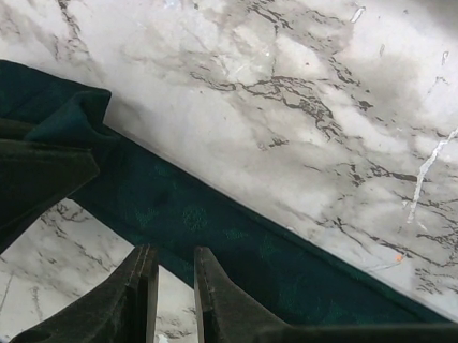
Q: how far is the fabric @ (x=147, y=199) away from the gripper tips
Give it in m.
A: 0.050
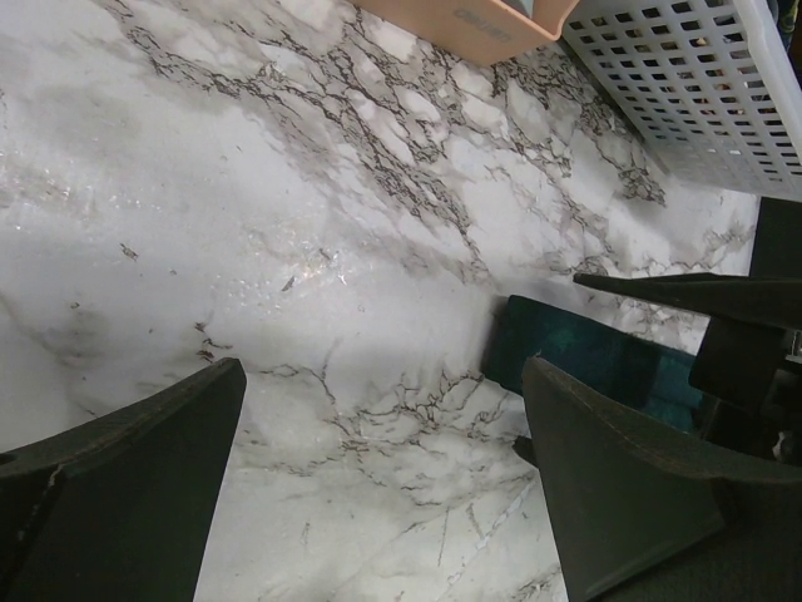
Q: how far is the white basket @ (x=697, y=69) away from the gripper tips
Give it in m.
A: 0.211
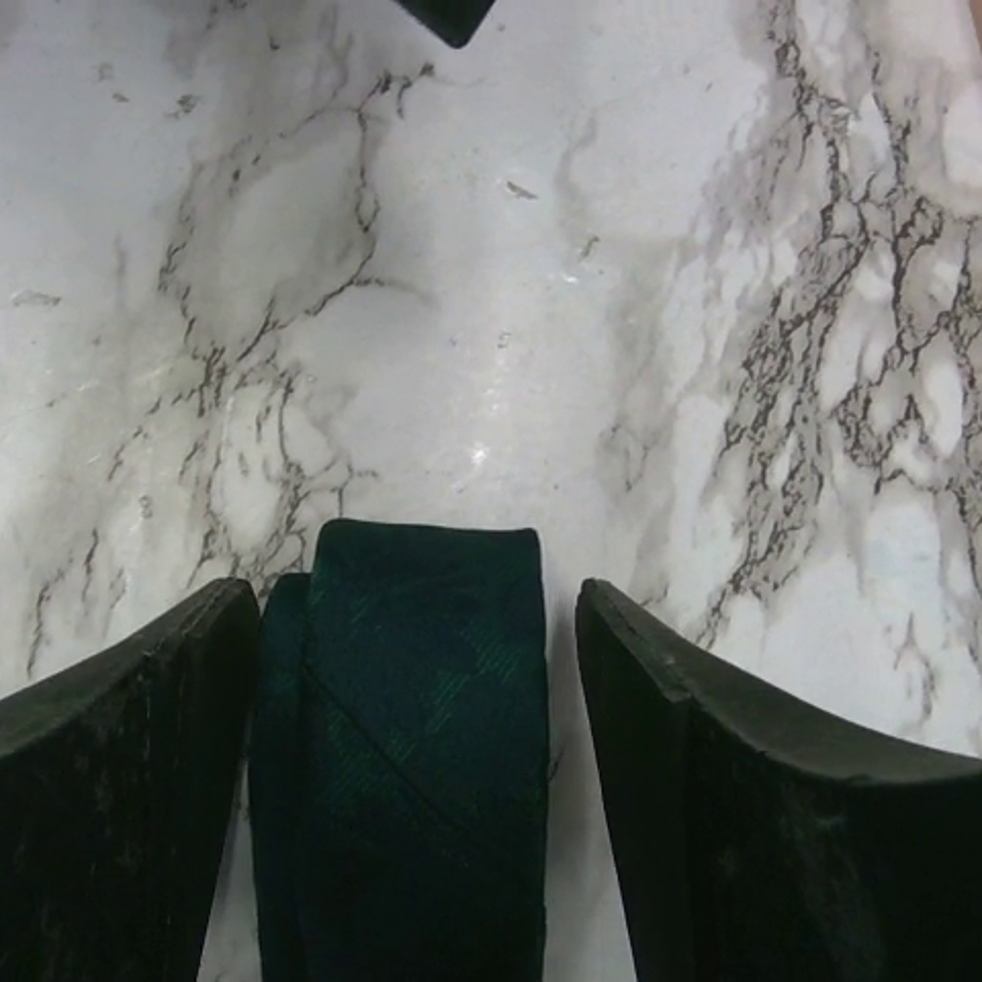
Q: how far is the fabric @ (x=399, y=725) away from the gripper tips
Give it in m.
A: 0.042
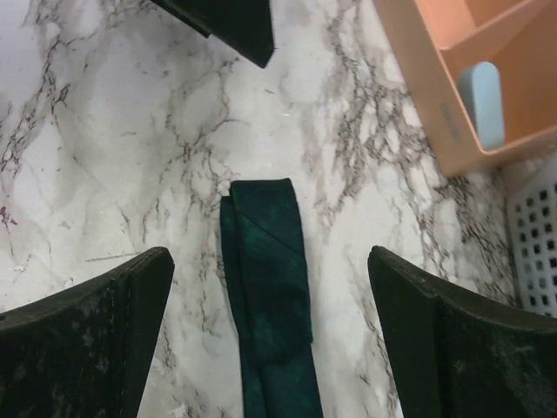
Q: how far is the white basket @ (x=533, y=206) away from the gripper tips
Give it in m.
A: 0.184
